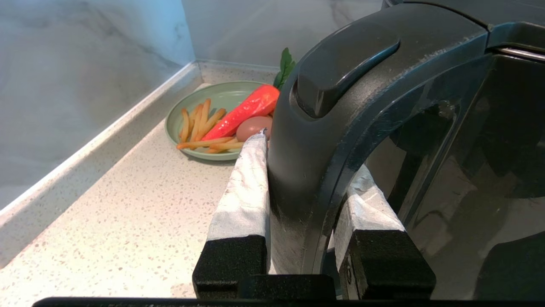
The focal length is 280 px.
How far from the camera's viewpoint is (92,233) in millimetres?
319

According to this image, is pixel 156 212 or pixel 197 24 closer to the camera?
pixel 156 212

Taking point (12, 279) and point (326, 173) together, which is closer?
point (326, 173)

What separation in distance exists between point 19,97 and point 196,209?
0.731ft

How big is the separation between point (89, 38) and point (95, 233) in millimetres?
248

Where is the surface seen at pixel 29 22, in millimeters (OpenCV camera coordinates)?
(-259, -145, 288)

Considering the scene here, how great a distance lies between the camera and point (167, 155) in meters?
0.413

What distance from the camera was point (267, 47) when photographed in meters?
0.457

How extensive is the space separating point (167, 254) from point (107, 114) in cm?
23.1

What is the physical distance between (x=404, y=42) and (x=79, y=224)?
38.5 cm

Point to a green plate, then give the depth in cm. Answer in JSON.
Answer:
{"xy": [187, 106], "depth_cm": 48.0}

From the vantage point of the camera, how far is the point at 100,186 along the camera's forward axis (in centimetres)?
37.3

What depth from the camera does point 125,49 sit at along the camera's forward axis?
0.408m

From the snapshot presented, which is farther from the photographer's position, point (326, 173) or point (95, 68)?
point (95, 68)

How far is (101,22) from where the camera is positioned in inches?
14.44

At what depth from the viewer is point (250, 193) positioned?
0.100 m

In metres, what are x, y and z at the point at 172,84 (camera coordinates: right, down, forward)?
(-0.182, -0.136, 0.494)

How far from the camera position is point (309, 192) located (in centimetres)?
9.1
